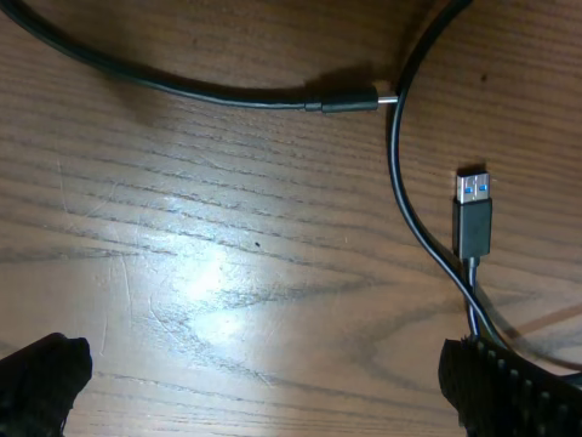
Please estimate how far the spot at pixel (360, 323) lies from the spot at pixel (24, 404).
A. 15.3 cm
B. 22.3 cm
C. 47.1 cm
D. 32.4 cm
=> A
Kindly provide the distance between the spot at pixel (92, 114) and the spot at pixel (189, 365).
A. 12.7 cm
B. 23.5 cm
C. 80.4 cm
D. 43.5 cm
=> A
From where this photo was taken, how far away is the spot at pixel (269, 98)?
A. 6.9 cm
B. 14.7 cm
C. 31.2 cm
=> B
